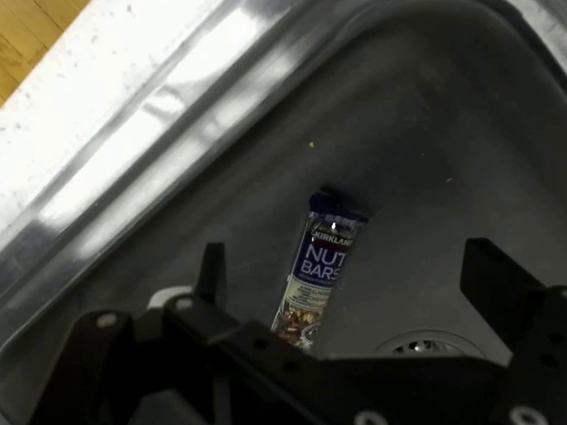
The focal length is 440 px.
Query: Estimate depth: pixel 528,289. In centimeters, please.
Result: 13 centimeters
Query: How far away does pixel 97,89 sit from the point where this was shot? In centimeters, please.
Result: 19 centimeters
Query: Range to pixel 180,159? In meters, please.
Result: 0.20 meters
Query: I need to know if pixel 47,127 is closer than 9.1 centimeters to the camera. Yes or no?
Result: No
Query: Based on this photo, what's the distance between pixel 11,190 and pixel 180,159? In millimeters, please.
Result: 87 millimeters
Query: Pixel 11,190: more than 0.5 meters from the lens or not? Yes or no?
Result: No
